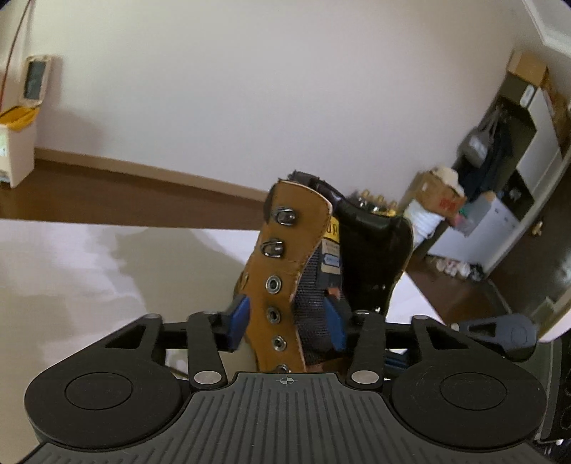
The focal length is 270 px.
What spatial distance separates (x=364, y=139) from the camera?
1.567 metres

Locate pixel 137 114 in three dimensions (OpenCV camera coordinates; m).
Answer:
(-0.778, -0.646, 1.132)

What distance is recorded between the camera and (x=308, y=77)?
1.234 metres

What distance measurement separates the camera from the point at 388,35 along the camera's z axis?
43.54 inches

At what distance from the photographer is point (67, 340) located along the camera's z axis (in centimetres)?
15.9

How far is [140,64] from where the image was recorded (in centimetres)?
95.5

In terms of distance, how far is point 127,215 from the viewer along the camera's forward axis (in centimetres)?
113.2

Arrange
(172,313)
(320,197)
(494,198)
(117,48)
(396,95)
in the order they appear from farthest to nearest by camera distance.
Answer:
(494,198)
(396,95)
(117,48)
(172,313)
(320,197)

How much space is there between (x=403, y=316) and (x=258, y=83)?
1.280 metres

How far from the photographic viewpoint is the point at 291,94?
4.219 ft

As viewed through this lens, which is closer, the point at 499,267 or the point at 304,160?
the point at 304,160

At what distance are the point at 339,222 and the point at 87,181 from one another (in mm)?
1511

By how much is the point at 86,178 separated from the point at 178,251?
135.5 centimetres

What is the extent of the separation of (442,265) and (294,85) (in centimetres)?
192.3

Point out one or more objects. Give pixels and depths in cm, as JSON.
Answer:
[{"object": "dark brown wooden floor", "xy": [106, 192], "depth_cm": 116.3}, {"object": "white worktop", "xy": [71, 271], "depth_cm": 20.6}, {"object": "plain pale wall", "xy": [249, 89], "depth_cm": 121.8}]

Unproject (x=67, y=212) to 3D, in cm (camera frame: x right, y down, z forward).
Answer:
(-103.4, -12.1, 94.6)

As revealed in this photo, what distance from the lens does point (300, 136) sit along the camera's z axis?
147.1cm

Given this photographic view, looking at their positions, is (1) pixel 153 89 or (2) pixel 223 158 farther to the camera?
(2) pixel 223 158
